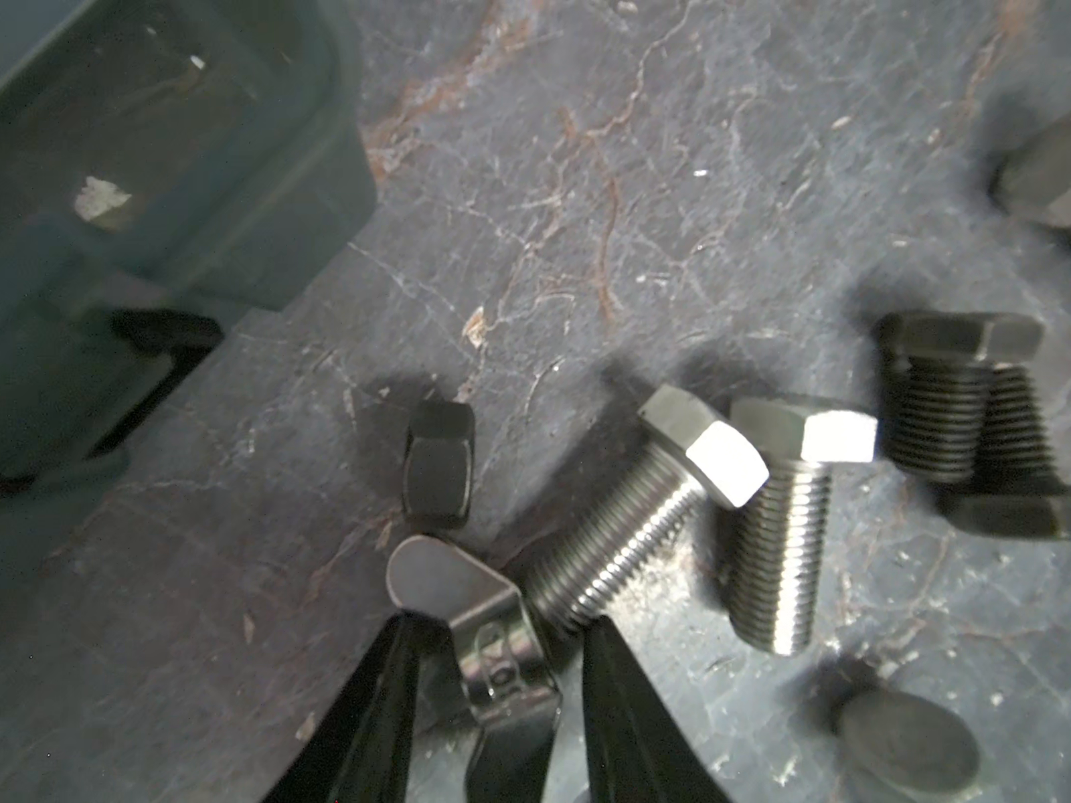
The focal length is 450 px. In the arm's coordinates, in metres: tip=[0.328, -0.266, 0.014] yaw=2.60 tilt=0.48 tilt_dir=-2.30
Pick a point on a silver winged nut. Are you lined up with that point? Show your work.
Silver winged nut: at (505, 668)
Where the gripper would land: (492, 648)
Offset right in the picture ≈ 0.002 m
Offset up in the picture ≈ 0.001 m
Picture right, in the arm's axes = (cos(yaw), sin(yaw)) = (cos(2.60), sin(2.60)) = (-0.857, 0.516)
Picture up, in the arm's axes = (-sin(yaw), cos(yaw)) = (-0.516, -0.857)
Move = offset right * picture right + offset up * picture up = 0.002 * (-0.857, 0.516) + 0.001 * (-0.516, -0.857) = (-0.002, 0.000) m
New position = tip + move = (0.328, -0.266) + (-0.002, 0.000) = (0.326, -0.266) m
Length of the move = sqrt((-0.002)^2 + 0.000^2) = 0.002 m
Lined up (within 0.02 m)? 0.002 < 0.02, so yes
